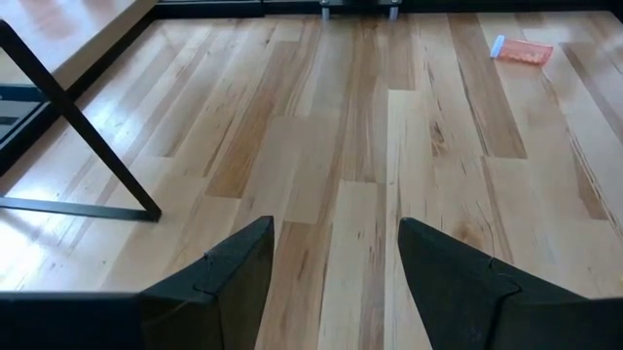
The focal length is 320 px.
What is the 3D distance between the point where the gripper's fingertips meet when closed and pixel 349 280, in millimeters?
141

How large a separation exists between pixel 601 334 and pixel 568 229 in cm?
26.5

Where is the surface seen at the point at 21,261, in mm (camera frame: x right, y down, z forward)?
(-251, 72, 268)

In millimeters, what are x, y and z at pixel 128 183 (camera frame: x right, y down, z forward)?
(-144, 4, 243)

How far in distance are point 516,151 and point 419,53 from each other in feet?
0.629

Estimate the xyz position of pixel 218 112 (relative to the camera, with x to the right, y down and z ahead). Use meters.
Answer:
(-0.113, -0.078, 0.376)

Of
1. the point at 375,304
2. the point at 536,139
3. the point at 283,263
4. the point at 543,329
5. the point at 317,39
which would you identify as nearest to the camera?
the point at 543,329

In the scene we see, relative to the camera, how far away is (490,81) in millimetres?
375

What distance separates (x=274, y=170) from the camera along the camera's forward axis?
312 mm

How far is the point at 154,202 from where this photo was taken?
27.5cm

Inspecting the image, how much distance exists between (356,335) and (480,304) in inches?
6.65

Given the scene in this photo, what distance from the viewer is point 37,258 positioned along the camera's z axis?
26.9cm

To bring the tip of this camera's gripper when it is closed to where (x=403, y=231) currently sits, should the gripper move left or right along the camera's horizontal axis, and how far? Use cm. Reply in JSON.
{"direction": "right", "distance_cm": 1.9}

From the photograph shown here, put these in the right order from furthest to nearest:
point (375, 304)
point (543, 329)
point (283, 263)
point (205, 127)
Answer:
point (205, 127) > point (283, 263) > point (375, 304) > point (543, 329)

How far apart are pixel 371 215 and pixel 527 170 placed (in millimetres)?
153

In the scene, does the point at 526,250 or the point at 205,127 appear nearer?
the point at 526,250

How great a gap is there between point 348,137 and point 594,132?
0.801ft

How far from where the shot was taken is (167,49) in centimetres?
48.5

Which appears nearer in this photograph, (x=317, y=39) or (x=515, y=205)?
(x=515, y=205)

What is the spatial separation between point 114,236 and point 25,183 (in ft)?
0.463

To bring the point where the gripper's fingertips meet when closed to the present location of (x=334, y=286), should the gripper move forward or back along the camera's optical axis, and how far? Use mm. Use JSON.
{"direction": "forward", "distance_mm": 126}

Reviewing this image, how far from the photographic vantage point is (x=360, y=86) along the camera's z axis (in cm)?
38.8

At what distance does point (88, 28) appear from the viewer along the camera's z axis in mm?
212

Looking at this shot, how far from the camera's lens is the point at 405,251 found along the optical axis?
10.1 centimetres

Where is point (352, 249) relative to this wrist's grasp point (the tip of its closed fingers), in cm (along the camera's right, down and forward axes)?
(2.1, 3.8, 14.3)

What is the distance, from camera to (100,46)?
0.688ft

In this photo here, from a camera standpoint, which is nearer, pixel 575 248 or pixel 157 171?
pixel 575 248
